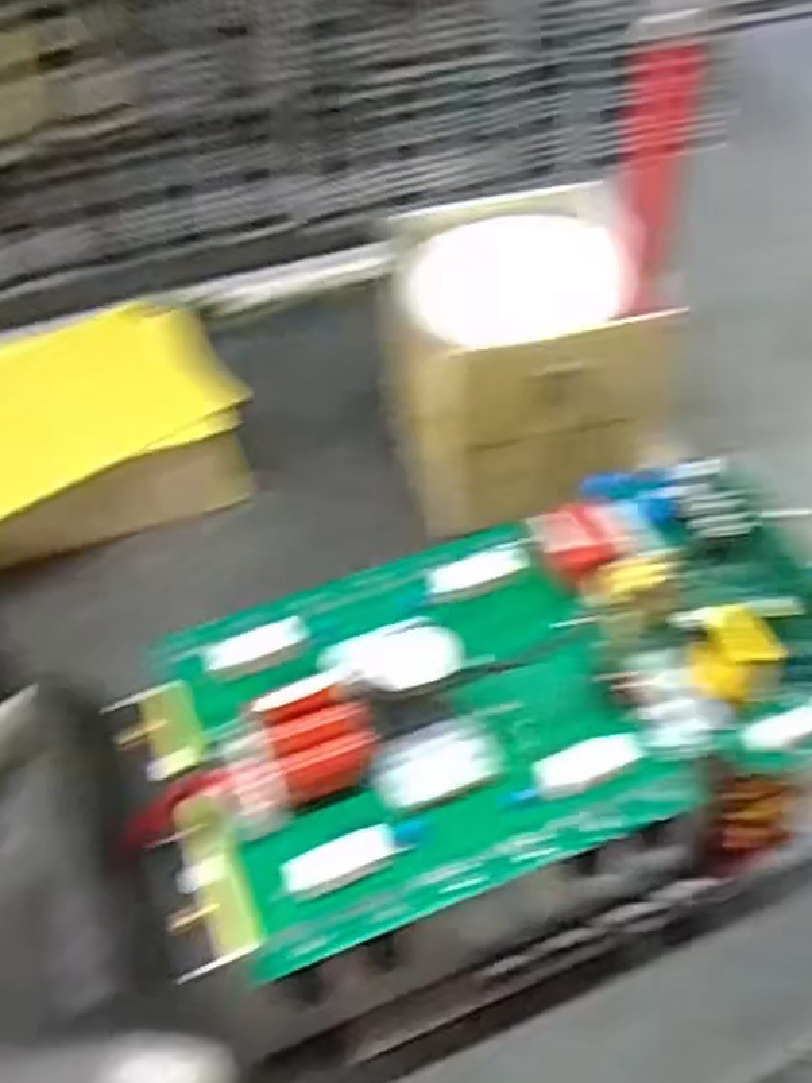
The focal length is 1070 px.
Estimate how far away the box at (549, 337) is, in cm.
50.7
